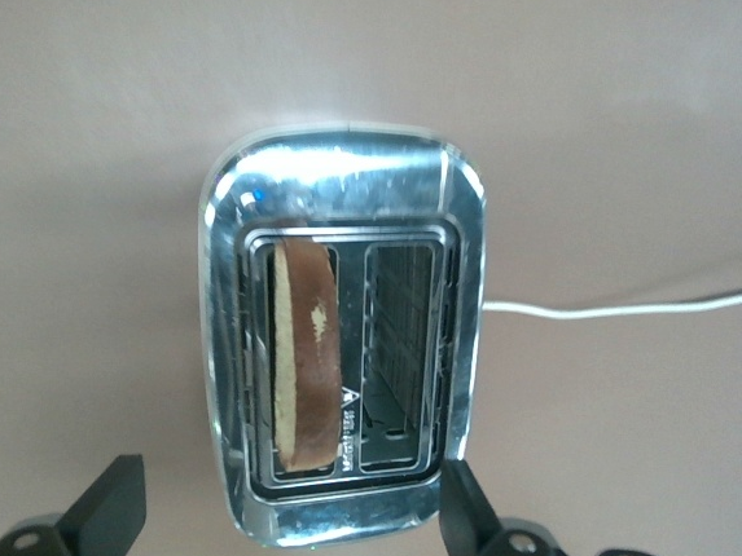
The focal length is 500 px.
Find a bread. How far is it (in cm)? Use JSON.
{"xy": [306, 314], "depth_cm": 20.0}
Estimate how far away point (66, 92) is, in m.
0.38
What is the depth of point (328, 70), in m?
0.41
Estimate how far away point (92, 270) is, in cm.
41.9
